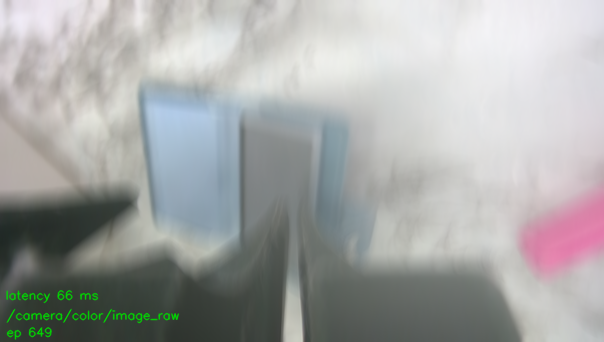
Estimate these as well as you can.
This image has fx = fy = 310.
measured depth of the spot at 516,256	6.0in
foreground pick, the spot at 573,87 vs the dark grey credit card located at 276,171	the spot at 573,87
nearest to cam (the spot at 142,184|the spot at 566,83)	the spot at 566,83
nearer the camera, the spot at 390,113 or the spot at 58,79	the spot at 390,113
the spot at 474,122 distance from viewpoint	5.7in
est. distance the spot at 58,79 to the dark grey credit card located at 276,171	8.2in
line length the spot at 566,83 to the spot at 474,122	1.4in
